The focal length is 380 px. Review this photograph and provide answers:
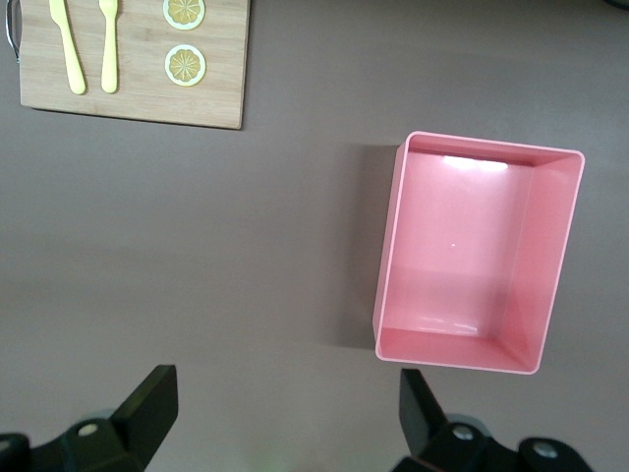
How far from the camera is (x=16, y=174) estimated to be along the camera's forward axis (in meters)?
0.59

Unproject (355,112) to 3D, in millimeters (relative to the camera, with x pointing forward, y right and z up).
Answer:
(581, 59, 191)

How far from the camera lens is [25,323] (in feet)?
2.08

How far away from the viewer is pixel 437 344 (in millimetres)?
594

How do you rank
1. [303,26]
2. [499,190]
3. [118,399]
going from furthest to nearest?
[118,399]
[499,190]
[303,26]

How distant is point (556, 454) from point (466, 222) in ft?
1.81

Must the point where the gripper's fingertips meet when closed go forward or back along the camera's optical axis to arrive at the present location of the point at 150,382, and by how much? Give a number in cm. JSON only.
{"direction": "back", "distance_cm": 3.3}

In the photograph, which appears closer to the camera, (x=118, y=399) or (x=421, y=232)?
(x=421, y=232)

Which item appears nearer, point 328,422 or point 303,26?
point 303,26

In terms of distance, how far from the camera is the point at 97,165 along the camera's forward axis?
59.3 cm

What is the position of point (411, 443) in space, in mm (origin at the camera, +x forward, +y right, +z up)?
(130, 32, -71)

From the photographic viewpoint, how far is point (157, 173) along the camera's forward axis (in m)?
0.59

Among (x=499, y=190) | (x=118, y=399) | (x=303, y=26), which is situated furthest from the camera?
(x=118, y=399)

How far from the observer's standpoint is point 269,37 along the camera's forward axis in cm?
56.3

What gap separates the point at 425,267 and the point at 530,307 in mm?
165

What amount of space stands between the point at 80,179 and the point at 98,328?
24.9cm

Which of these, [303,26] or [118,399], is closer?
[303,26]

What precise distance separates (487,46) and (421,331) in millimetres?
457

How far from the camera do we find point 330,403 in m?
0.66

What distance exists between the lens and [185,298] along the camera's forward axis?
24.73 inches

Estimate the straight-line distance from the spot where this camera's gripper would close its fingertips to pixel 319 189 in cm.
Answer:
45.7

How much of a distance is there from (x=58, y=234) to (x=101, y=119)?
199mm

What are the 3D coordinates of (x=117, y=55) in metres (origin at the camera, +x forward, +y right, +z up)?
(0.561, -0.297, 0.271)

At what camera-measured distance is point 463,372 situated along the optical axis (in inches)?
25.54

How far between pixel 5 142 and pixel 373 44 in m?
0.59

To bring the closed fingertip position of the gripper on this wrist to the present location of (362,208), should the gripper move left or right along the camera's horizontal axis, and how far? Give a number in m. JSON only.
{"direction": "right", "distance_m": 0.083}

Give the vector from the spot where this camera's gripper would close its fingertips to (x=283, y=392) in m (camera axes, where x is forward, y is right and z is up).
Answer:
(0.492, -0.047, -0.209)
